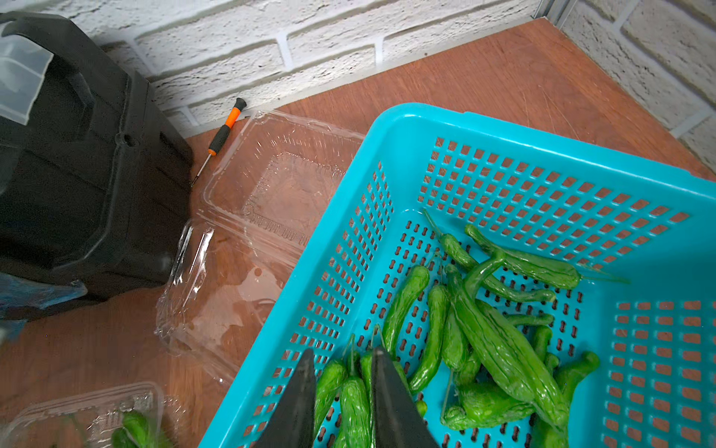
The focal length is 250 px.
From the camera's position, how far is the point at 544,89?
0.332 m

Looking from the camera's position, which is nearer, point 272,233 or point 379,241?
point 379,241

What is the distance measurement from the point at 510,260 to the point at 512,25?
0.392 metres

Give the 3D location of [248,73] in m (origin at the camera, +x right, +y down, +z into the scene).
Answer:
(-0.148, -0.202, 0.365)

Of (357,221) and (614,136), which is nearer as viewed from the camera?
(357,221)

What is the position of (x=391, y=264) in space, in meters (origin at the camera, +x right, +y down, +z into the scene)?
(0.042, 0.040, 0.257)

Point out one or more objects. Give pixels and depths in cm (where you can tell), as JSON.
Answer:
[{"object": "brick wall", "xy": [329, 34], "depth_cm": 35.4}, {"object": "black toolbox", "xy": [85, 175], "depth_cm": 19.1}, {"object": "empty clear container", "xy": [279, 186]}, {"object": "small screwdriver", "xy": [221, 135], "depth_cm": 35.5}, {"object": "teal basket", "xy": [503, 128], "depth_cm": 17.9}]

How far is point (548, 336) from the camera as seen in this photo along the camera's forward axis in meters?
0.201

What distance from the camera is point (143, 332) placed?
26.4 centimetres

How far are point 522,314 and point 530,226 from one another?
70 millimetres

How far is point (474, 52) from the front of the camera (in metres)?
0.373

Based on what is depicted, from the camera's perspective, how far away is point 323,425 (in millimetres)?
206

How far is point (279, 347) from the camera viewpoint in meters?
0.148

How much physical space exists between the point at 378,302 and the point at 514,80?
0.338m

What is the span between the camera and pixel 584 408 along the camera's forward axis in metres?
0.192

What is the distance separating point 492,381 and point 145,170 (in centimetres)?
35.5

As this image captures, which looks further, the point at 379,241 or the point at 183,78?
the point at 183,78

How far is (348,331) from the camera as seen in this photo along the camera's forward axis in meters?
0.230
